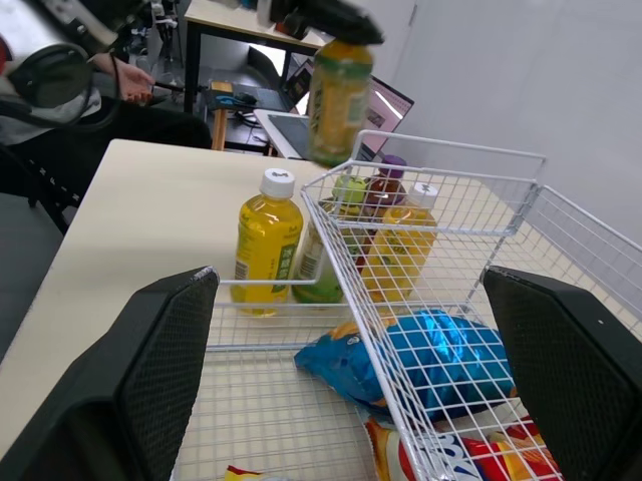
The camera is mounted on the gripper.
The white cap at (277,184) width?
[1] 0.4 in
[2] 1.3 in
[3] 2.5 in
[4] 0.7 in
2
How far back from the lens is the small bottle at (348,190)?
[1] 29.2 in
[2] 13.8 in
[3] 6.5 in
2
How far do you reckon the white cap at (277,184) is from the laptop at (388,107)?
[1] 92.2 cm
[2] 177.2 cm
1
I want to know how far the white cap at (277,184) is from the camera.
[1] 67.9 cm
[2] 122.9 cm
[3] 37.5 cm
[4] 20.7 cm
3
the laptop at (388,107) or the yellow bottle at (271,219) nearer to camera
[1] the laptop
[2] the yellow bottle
2
